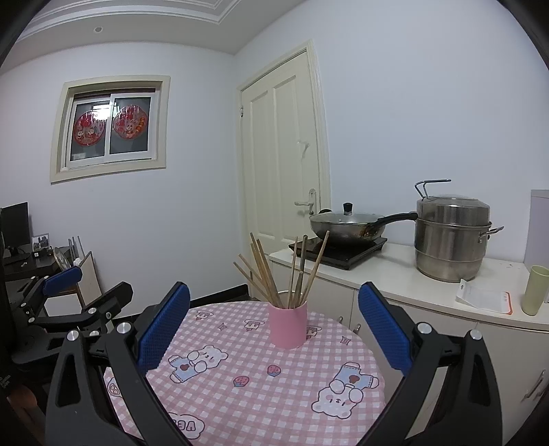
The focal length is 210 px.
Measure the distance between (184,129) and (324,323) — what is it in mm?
1723

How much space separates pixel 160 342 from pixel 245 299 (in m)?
2.019

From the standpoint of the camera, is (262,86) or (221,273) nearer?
(262,86)

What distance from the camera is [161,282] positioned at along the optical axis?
1541 mm

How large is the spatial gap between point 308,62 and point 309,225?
1.090 metres

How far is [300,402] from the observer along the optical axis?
9.89 inches

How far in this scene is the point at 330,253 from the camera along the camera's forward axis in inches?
27.85

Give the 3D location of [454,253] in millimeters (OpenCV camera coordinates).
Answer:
(499, 81, 419)

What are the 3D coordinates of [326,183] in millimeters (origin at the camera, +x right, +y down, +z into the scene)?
(301, -230, 1165)

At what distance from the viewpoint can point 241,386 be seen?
11.45 inches

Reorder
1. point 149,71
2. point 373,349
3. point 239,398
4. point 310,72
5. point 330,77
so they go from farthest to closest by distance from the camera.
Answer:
point 149,71, point 310,72, point 330,77, point 373,349, point 239,398

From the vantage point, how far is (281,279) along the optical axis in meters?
0.807

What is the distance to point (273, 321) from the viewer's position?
1.304ft

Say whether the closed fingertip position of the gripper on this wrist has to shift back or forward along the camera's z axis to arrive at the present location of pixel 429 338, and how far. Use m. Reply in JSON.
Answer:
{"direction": "back", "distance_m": 0.071}

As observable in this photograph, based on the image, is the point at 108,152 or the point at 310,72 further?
the point at 108,152

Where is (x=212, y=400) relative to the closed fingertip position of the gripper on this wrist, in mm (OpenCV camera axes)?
(-102, 259, 123)

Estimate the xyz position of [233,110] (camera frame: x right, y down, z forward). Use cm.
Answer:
(-37.4, -107.7, 178.0)

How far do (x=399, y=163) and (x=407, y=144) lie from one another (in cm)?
10.2

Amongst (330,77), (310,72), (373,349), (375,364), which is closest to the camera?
(375,364)

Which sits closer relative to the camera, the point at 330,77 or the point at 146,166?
the point at 330,77

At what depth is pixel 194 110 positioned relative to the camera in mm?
1565

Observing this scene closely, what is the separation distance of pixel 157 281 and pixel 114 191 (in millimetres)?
798

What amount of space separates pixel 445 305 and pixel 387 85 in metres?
0.964

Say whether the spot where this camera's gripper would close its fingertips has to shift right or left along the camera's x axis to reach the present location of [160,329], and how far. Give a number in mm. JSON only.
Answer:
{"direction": "left", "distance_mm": 53}

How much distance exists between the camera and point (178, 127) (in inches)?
59.57

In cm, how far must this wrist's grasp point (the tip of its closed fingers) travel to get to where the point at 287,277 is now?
67.0

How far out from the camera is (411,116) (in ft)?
2.334
